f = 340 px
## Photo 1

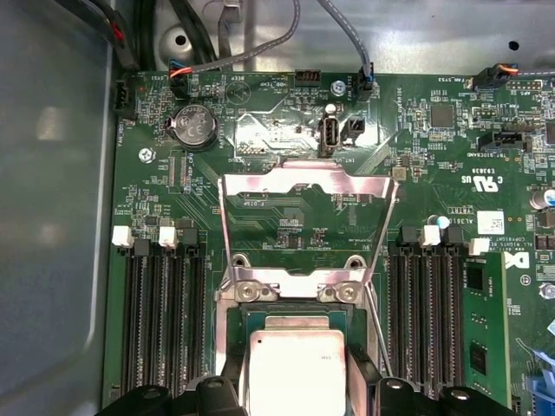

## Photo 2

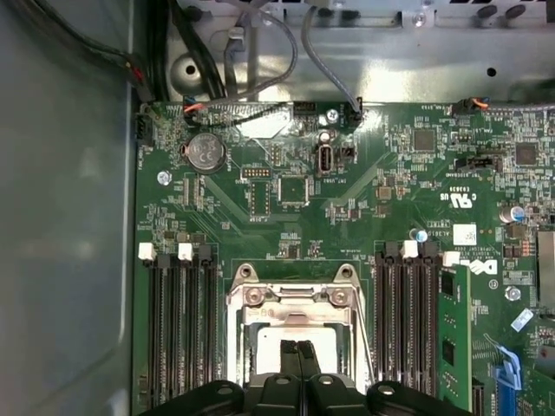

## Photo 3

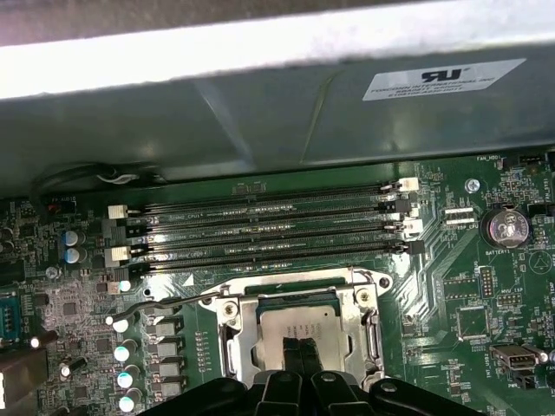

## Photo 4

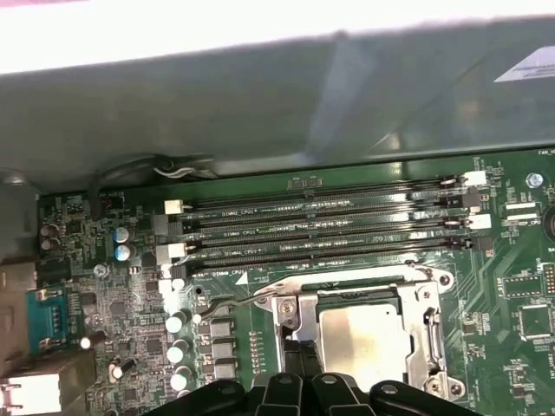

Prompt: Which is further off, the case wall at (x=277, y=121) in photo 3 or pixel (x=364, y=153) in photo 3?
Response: pixel (x=364, y=153) in photo 3

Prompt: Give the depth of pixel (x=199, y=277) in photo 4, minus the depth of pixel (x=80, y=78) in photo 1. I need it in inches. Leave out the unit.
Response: 1.3

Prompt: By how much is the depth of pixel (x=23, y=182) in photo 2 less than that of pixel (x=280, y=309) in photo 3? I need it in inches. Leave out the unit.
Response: 2.4

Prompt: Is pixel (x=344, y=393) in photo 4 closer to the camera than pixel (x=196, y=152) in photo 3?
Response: Yes.

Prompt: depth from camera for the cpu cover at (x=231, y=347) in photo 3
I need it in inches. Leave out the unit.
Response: 6.8

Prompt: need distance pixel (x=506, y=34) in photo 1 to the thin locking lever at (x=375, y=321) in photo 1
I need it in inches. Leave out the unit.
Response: 6.9

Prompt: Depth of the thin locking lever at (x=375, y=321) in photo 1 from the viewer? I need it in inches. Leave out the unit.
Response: 6.3

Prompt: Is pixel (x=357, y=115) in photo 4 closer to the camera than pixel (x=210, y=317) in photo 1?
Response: Yes.

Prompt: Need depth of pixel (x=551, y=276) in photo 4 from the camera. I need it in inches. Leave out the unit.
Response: 6.9

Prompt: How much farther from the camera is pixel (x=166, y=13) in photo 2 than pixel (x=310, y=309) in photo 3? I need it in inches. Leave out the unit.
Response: 1.6

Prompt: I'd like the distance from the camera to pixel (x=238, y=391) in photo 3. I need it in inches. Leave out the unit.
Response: 3.9

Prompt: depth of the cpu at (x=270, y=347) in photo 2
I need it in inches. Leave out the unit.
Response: 7.0

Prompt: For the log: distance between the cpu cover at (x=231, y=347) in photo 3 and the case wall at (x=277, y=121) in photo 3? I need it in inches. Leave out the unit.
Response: 4.8

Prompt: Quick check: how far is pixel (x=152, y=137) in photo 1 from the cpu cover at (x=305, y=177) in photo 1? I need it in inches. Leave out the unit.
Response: 3.1

